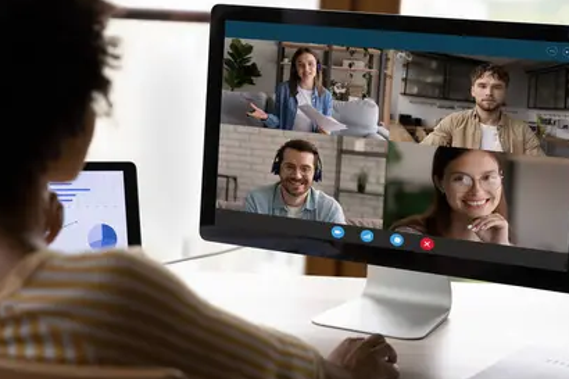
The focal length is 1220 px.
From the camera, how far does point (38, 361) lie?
1.15 meters

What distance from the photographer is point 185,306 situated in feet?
3.89

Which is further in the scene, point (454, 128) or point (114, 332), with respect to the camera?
point (454, 128)

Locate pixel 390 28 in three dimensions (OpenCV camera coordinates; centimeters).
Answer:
(16, -24, 183)

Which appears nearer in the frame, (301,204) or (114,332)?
(114,332)

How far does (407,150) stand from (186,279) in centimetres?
53

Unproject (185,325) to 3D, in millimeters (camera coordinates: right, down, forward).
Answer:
(-97, 133, 1189)

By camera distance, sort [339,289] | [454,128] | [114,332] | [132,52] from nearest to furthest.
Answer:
[114,332], [454,128], [339,289], [132,52]

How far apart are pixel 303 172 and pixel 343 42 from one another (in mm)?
212

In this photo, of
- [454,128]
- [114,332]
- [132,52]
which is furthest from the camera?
[132,52]

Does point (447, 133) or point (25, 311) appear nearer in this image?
point (25, 311)

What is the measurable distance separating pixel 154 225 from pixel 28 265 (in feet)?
5.17

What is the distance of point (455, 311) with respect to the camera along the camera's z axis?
79.6 inches

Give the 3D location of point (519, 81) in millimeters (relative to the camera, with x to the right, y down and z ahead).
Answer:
(340, -157, 1771)

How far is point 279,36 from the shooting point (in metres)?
1.90

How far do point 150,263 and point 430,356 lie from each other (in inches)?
28.1

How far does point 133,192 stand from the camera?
6.86 feet

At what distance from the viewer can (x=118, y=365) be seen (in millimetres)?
1143

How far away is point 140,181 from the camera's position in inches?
108

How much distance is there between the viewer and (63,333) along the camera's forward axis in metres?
1.14

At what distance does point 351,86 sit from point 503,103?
0.23 meters

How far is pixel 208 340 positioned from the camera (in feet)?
3.99

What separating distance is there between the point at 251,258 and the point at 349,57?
39.3 inches
